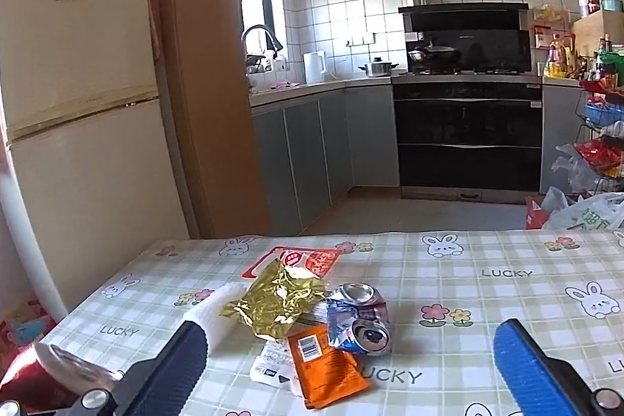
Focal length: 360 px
<question>Determine whether the gold foil wrapper or the cream fridge is closer to the camera.</question>
<answer>gold foil wrapper</answer>
<question>Would the orange packet go between two walls 48 mm apart? Write 1 for yes and 0 for no.</question>
<answer>0</answer>
